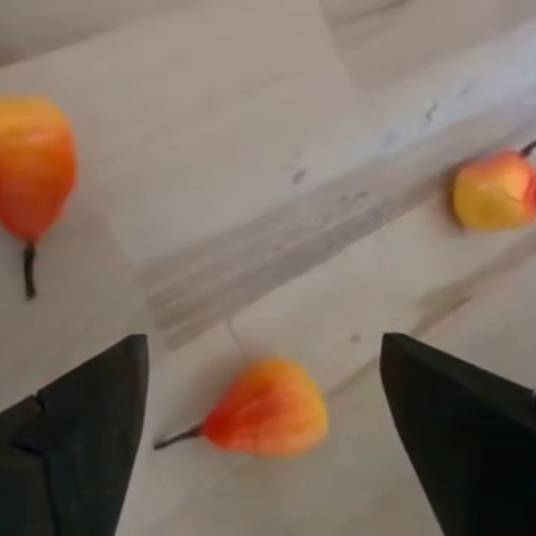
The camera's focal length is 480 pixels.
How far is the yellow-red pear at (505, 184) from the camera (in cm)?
18.1
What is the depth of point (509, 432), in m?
0.065
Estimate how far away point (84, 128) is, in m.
0.134
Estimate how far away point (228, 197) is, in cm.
15.3
